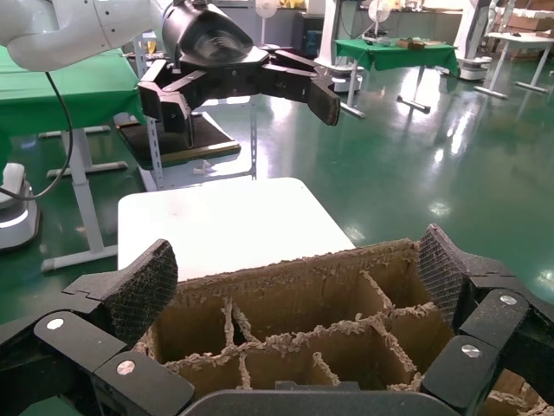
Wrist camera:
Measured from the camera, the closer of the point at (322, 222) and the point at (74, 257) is the point at (322, 222).
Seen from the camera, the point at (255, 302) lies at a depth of 0.48 m.
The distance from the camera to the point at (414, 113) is 4.00 m.
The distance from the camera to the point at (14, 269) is 1.66 m.
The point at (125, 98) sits 1.36 m from the camera.
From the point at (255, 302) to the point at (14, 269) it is 1.66 m.
